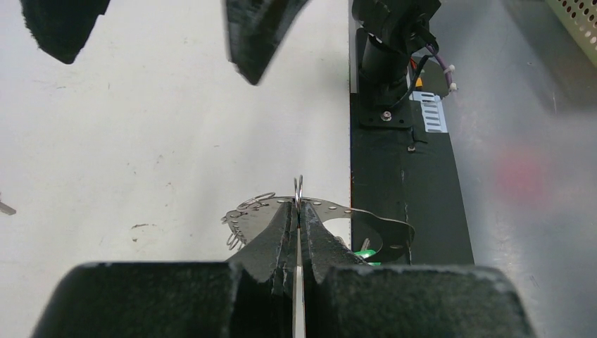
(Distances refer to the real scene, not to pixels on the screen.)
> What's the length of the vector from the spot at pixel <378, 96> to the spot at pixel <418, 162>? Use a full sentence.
The distance of the spot at pixel <378, 96> from the spot at pixel <418, 162> is about 106 millimeters.
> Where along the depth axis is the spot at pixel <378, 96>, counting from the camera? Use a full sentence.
In this image, the depth of the spot at pixel <378, 96> is roughly 414 millimeters.
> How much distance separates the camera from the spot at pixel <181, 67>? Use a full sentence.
Looking through the camera, the spot at pixel <181, 67> is about 451 millimeters away.
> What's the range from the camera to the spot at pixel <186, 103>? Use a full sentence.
In this image, the depth of the spot at pixel <186, 103> is roughly 419 millimeters.
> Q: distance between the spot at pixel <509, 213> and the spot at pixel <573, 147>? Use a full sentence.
As the crow flies, the spot at pixel <509, 213> to the spot at pixel <573, 147> is 146 millimeters.
